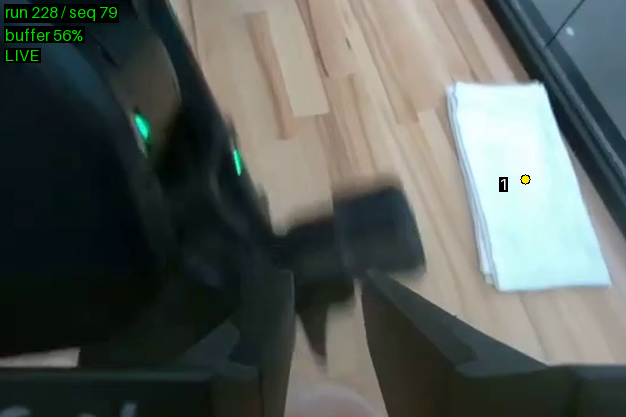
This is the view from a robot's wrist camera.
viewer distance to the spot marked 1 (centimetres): 39.4
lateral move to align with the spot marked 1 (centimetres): right 22.6
